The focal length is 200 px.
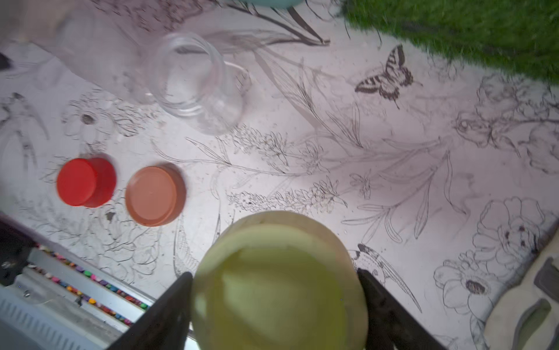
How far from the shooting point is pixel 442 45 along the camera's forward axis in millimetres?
271

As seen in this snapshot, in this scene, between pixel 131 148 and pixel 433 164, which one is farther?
pixel 131 148

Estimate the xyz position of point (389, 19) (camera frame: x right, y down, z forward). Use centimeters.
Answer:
(15.7, -19.2, 26.7)

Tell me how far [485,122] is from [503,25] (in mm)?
113

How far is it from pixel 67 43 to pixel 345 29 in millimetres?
339

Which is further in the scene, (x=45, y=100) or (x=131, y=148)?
(x=45, y=100)

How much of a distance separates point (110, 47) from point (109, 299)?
1.062 feet

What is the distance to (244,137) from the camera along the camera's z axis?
296mm

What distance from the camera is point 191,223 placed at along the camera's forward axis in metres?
0.29

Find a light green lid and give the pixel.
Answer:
(278, 281)

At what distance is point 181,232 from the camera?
293mm

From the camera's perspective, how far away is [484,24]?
0.25m

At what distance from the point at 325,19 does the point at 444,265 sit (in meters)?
0.36

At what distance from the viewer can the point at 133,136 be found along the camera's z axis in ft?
1.03

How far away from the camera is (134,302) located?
29.1cm

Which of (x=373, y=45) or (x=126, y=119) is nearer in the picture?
(x=373, y=45)

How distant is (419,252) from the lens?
262 millimetres

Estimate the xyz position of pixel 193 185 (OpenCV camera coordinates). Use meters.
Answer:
(-0.123, 0.019, 0.297)
